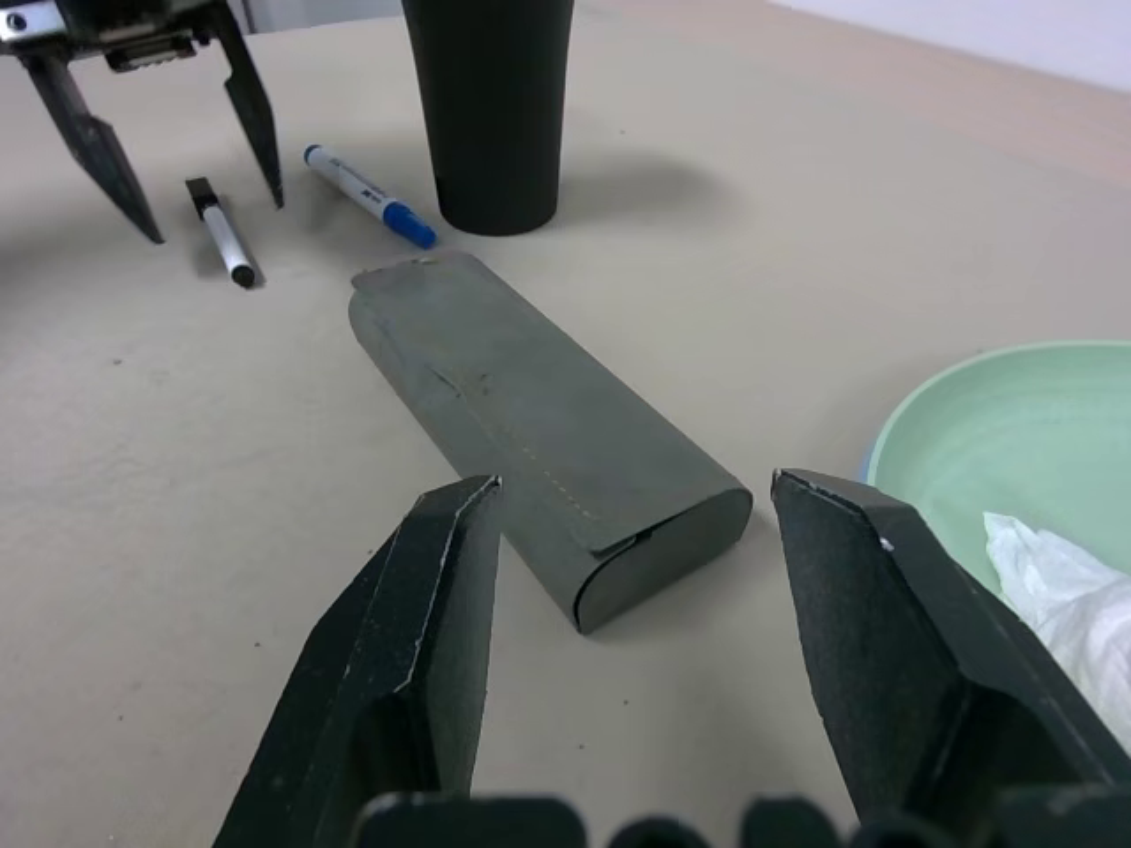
Which vertical rule-of-thirds line is the white tissue farther from: right or left?
A) right B) left
B
Which image half, right or left, should the arm drop a lid in so it shares a side with the white tissue?
A) left B) right
B
Towing the white tissue and the blue cap near [398, 216] away from the lens together, is the white tissue the trailing one?
A) yes B) no
A
